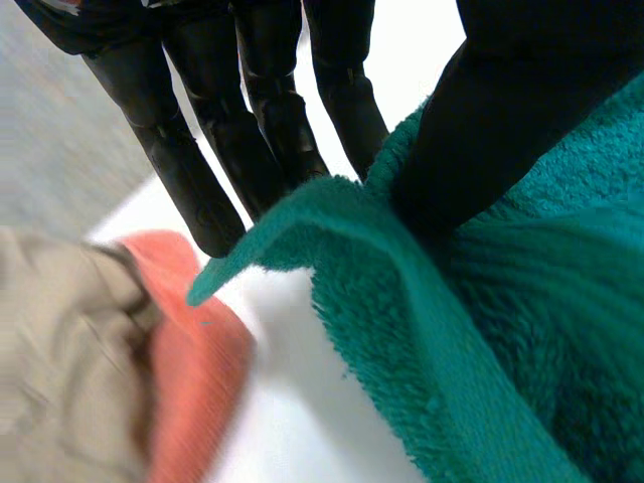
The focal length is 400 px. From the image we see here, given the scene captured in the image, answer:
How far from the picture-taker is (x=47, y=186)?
1.681 ft

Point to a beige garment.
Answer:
(61,332)

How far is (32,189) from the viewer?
1.659 ft

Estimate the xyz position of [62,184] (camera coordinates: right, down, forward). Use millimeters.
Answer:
(-344, -80, 519)

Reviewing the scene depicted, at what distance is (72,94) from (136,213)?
17.3 cm

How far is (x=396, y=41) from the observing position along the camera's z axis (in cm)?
34.7

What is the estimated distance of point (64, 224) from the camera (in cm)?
53.7

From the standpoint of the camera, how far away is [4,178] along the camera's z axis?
0.489m

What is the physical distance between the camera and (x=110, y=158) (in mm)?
532

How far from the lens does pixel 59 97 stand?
48.3 cm

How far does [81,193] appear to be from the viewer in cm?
53.2

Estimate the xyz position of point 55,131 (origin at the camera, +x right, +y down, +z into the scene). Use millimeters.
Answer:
(-337, -144, 494)

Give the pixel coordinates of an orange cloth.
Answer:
(191, 332)
